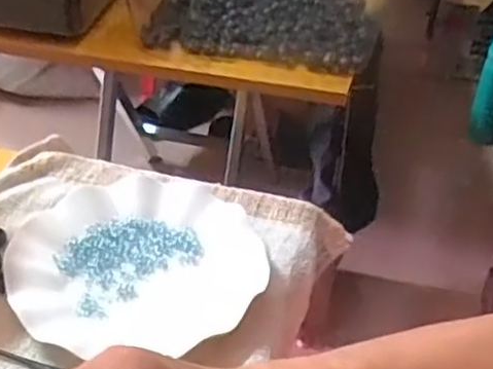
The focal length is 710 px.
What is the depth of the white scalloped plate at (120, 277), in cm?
53.0
